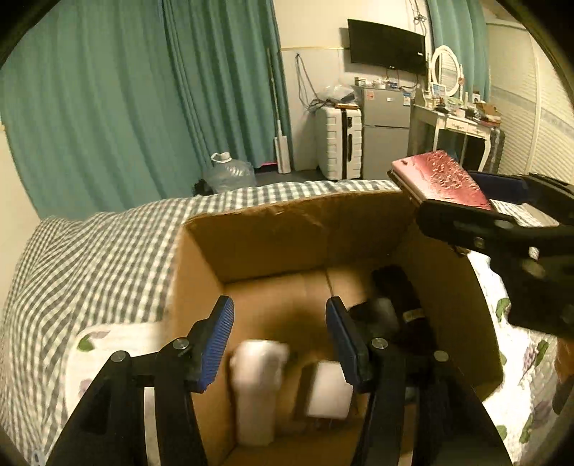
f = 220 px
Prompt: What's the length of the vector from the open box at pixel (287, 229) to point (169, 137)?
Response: Somewhere around 165.4 centimeters.

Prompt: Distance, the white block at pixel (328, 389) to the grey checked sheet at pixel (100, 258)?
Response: Around 37.8 centimeters.

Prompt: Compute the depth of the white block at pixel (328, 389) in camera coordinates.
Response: It's 15.4 centimeters away.

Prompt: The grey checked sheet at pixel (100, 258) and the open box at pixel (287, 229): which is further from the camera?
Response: That would be the grey checked sheet.

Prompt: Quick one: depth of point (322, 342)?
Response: Roughly 19.3 centimeters from the viewpoint.

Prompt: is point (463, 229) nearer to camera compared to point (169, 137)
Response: yep

